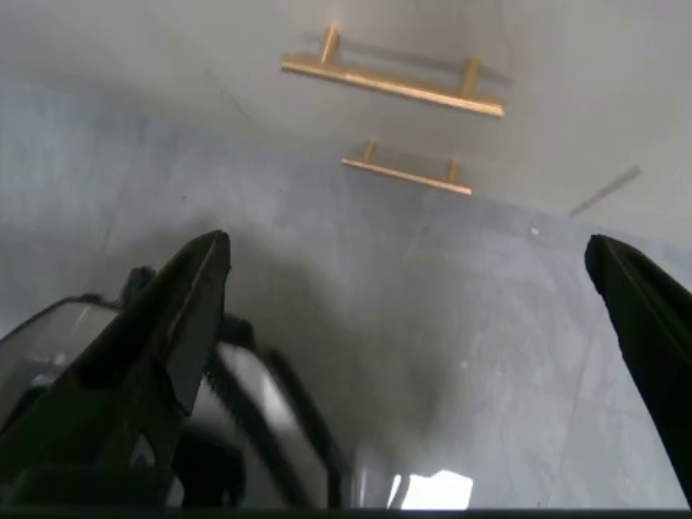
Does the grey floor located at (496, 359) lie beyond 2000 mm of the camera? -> Nope.
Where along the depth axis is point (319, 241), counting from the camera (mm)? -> Approximately 715 mm.
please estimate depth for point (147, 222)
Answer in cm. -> Approximately 77.1 cm.
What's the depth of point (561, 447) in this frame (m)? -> Approximately 0.637 m.
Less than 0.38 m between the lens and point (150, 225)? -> Nope.
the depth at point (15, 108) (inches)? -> Approximately 33.1 in.
